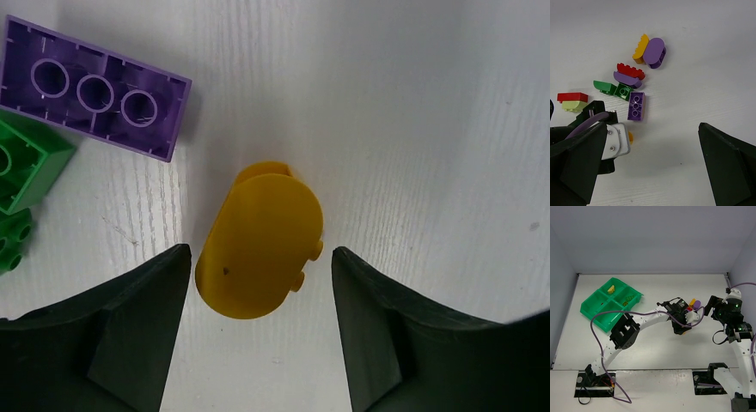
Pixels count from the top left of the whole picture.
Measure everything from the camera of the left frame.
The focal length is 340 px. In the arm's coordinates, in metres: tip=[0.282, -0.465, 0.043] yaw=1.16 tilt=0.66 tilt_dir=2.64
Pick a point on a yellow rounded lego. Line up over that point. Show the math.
Yellow rounded lego: at (258, 244)
Where the gripper would land: (259, 249)
Gap right in the picture ≈ -0.001 m
Gap up in the picture ≈ 0.009 m
Picture right, in the arm's axes = (cos(yaw), sin(yaw)) = (cos(1.16), sin(1.16)) = (0.399, 0.917)
Picture up, in the arm's axes = (-sin(yaw), cos(yaw)) = (-0.917, 0.399)
Move = gap right * picture right + gap up * picture up = -0.001 * (0.399, 0.917) + 0.009 * (-0.917, 0.399) = (-0.009, 0.003) m
New position = tip + move = (0.282, -0.465) + (-0.009, 0.003) = (0.273, -0.462) m
Distance to move = sqrt((-0.009)^2 + 0.003^2) = 0.009 m
Lined up to begin with (within 0.02 m)? 0.009 < 0.02, so yes
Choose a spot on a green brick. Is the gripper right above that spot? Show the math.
Green brick: at (22, 167)
Where the gripper would land: (259, 249)
Gap right in the picture ≈ -0.093 m
Gap up in the picture ≈ 0.038 m
Picture right, in the arm's axes = (cos(yaw), sin(yaw)) = (cos(1.16), sin(1.16)) = (0.399, 0.917)
Picture up, in the arm's axes = (-sin(yaw), cos(yaw)) = (-0.917, 0.399)
Move = gap right * picture right + gap up * picture up = -0.093 * (0.399, 0.917) + 0.038 * (-0.917, 0.399) = (-0.072, -0.070) m
New position = tip + move = (0.282, -0.465) + (-0.072, -0.070) = (0.210, -0.535) m
Distance to move = sqrt((-0.072)^2 + (-0.070)^2) = 0.100 m
Lined up (within 0.02 m)? 0.100 >= 0.02, so no
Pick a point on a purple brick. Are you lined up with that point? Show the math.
Purple brick: at (96, 90)
Where the gripper would land: (259, 249)
Gap right in the picture ≈ -0.061 m
Gap up in the picture ≈ 0.066 m
Picture right, in the arm's axes = (cos(yaw), sin(yaw)) = (cos(1.16), sin(1.16)) = (0.399, 0.917)
Picture up, in the arm's axes = (-sin(yaw), cos(yaw)) = (-0.917, 0.399)
Move = gap right * picture right + gap up * picture up = -0.061 * (0.399, 0.917) + 0.066 * (-0.917, 0.399) = (-0.085, -0.030) m
New position = tip + move = (0.282, -0.465) + (-0.085, -0.030) = (0.197, -0.495) m
Distance to move = sqrt((-0.085)^2 + (-0.030)^2) = 0.090 m
Lined up (within 0.02 m)? 0.090 >= 0.02, so no
